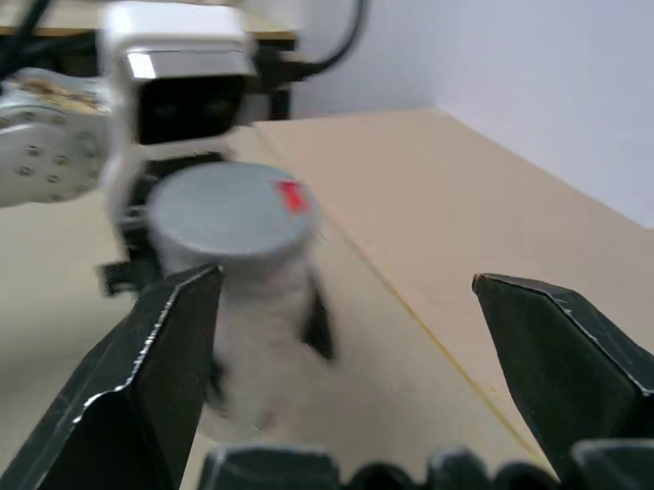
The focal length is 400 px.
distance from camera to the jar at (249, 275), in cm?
11.5 cm
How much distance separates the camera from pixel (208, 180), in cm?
13.8 cm
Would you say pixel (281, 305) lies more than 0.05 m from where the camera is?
Yes
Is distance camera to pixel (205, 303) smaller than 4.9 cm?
No
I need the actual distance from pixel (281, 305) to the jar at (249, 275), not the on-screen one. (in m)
0.019 m
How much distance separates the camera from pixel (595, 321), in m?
0.067 m
